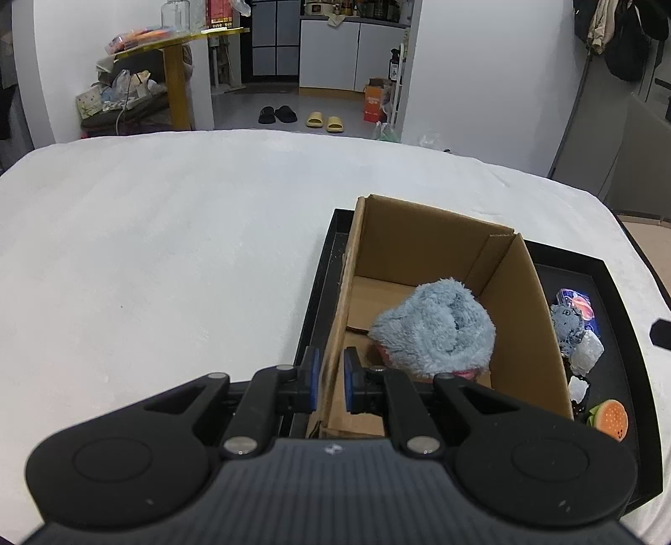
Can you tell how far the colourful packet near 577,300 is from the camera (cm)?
around 29.4 cm

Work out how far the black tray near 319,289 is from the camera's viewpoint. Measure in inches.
around 12.0 in

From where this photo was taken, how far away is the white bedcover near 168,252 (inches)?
around 13.7 in

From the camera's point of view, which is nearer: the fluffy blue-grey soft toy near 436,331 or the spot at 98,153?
the fluffy blue-grey soft toy near 436,331

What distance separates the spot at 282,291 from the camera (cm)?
around 31.5 cm

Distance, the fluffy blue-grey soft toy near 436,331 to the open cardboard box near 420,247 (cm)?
around 10.0 cm

